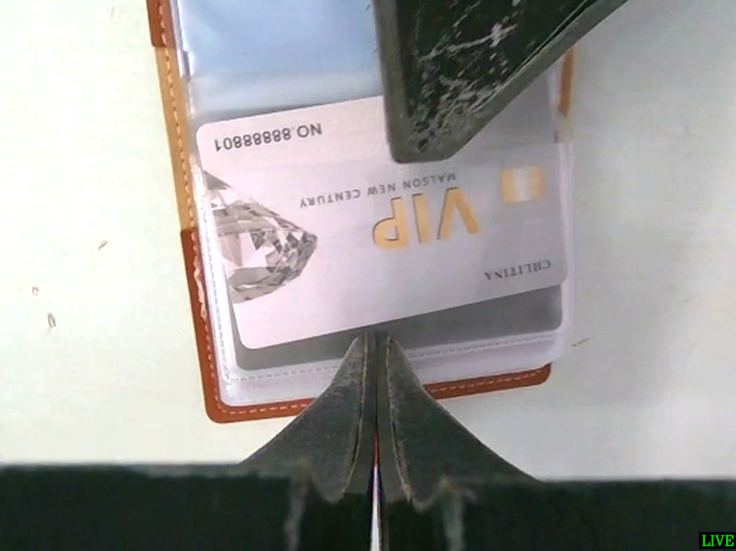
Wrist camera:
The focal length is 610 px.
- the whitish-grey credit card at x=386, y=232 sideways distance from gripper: Right 0.1in.
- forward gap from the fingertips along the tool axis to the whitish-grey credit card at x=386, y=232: 0.8in.
